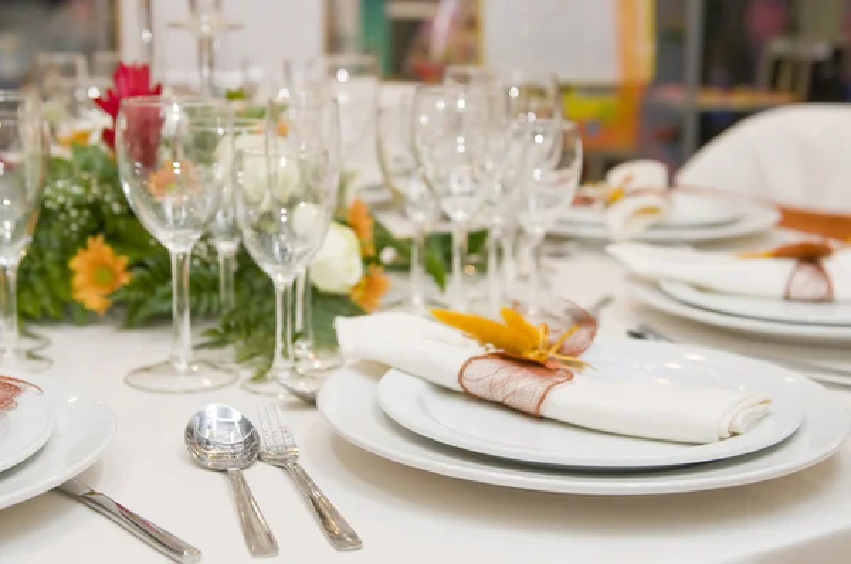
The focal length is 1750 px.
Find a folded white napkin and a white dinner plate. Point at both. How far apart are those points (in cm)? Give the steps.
Folded white napkin: at (565, 397), depth ≈ 99.1 cm
White dinner plate: at (438, 458), depth ≈ 94.2 cm
Gap in the image plane ≈ 7.8 cm
Depth gap = 99.1 - 94.2 = 4.9 cm
Straight-line distance = sqrt(gap in the image plane^2 + depth gap^2) = sqrt(7.8^2 + 4.9^2) = 9.2 cm
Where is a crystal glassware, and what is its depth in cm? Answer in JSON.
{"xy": [175, 210], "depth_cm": 114.1}
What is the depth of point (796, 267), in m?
1.309
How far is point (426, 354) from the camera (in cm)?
105.4
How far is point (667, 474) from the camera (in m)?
0.930
